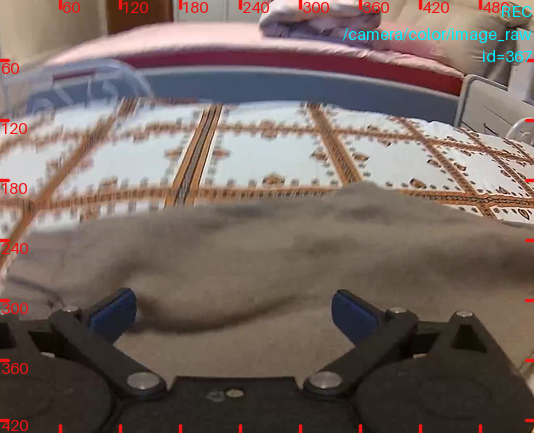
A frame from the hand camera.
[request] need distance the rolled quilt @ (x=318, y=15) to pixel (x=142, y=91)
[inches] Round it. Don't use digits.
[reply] Thirty-five inches
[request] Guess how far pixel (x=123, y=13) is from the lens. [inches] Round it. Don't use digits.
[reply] One hundred sixteen inches
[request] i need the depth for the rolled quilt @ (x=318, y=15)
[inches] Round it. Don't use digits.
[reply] Forty-two inches
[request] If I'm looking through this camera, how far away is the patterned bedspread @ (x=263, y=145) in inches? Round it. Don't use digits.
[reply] Seventeen inches
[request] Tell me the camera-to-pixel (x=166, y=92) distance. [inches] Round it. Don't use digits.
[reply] Thirty-nine inches
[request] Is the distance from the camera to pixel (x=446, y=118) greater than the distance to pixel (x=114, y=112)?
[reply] Yes
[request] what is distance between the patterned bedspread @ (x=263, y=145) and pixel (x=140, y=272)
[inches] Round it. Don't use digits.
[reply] Eleven inches
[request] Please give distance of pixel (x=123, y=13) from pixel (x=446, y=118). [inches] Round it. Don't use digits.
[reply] One hundred forty-nine inches
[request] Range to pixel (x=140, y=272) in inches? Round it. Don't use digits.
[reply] Eight inches
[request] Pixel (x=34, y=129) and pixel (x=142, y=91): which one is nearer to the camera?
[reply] Pixel (x=34, y=129)
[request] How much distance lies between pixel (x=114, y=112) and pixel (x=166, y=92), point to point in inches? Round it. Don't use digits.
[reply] Twenty inches
